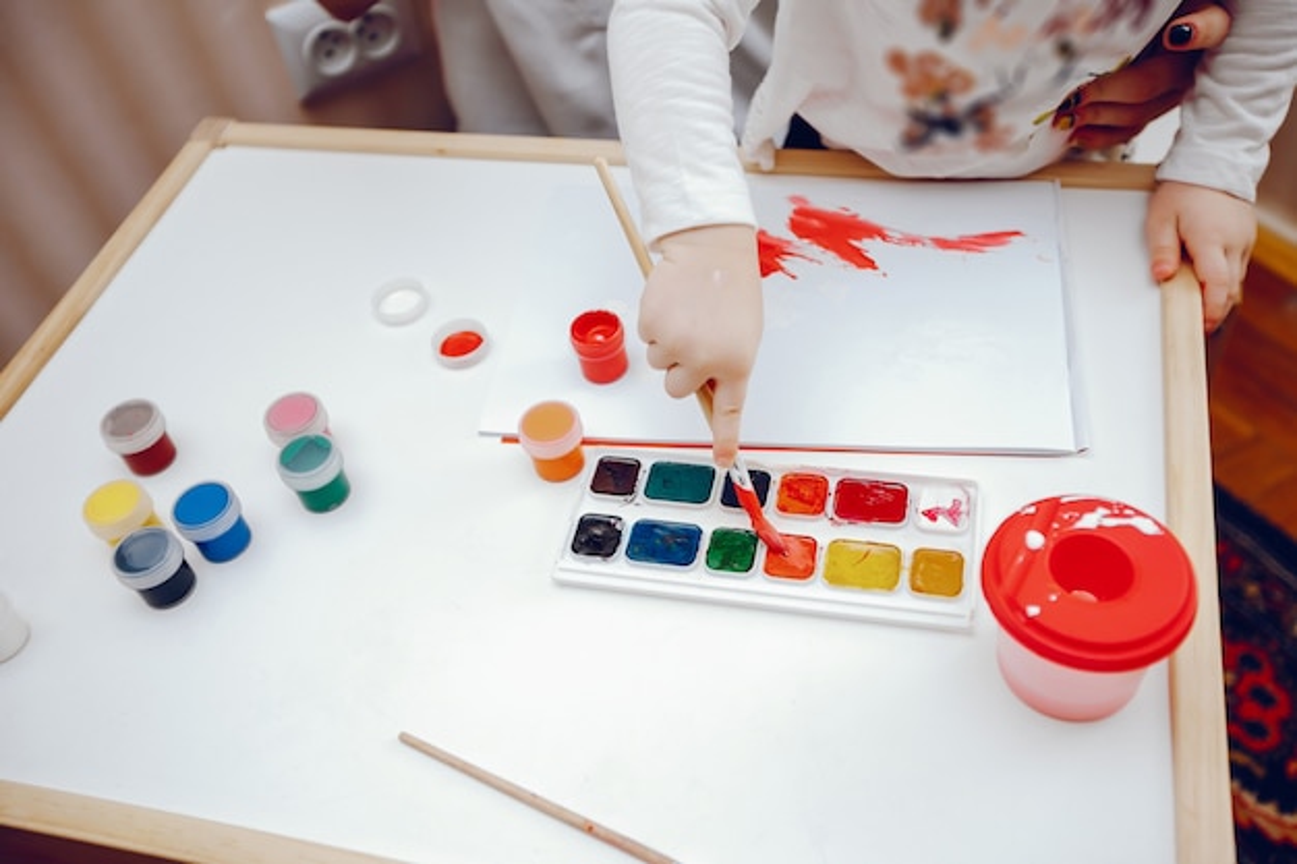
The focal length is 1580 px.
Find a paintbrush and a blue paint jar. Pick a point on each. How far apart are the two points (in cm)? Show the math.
Paintbrush: at (703, 392), depth ≈ 72.0 cm
Blue paint jar: at (154, 566), depth ≈ 71.4 cm
Difference in the image plane ≈ 26.1 cm
Depth difference = 72.0 - 71.4 = 0.6 cm
Straight-line distance = √(difference in the image plane² + depth difference²) = √(26.1² + 0.6²) = 26.1 cm
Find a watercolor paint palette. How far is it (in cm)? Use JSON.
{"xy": [815, 521], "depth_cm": 71.8}
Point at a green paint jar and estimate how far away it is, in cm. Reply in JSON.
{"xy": [315, 473], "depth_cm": 73.6}
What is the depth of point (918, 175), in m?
0.86
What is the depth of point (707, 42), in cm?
76.8
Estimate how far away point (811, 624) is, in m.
0.69
